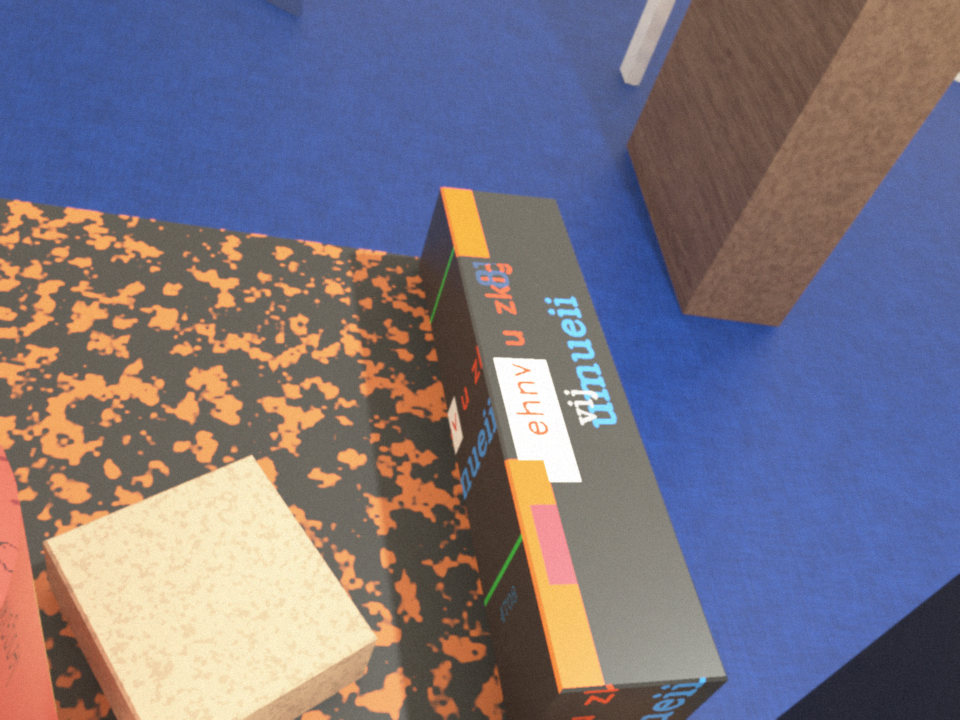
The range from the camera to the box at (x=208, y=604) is 21 centimetres.
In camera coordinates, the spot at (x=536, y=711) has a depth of 22 centimetres.
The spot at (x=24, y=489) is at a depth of 25 centimetres.
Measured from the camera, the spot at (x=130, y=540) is 22 centimetres away.
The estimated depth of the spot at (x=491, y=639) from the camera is 25 centimetres.
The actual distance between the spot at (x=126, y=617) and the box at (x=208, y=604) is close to 2 centimetres.
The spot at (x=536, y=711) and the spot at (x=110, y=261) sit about 20 centimetres from each other.
